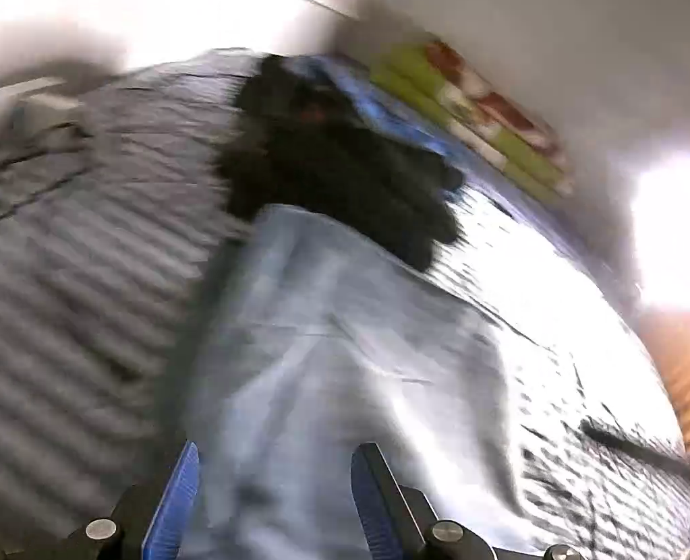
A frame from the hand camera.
In terms of distance from the camera, does the spot at pixel <258, 95> exceed the spot at pixel <193, 300>? (Y/N)
Y.
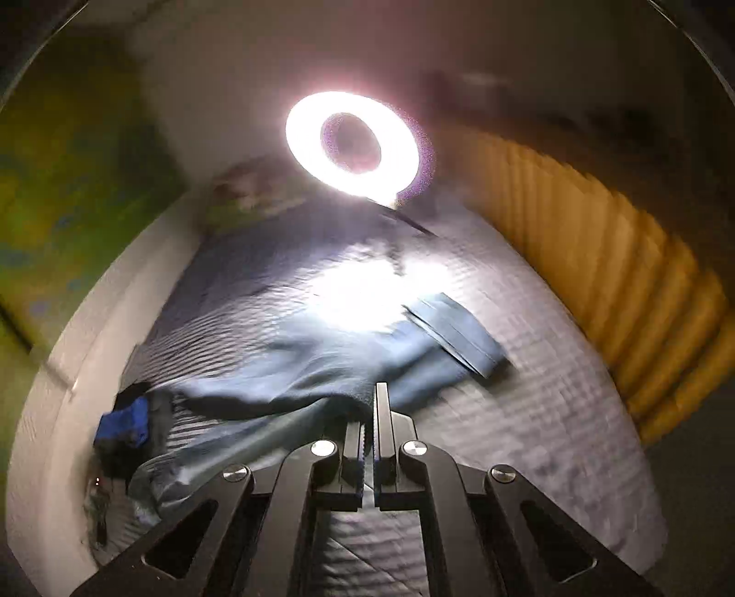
In terms of distance from the camera, does the spot at pixel <195, 219> exceed the spot at pixel <269, 195>? (Y/N)
Y.
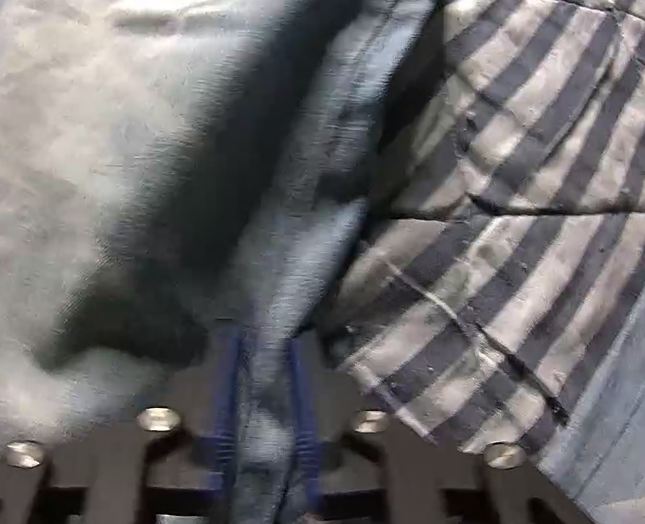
In terms of distance from the camera, does the spot at pixel <201, 509> exceed the spot at pixel <354, 223>? (Y/N)
N.
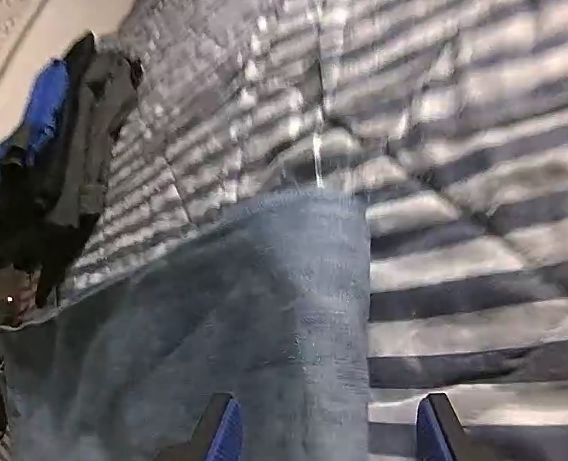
In terms of distance from the camera, does the spot at pixel <14, 92> exceed the spot at pixel <276, 333>? (Y/N)
Y.
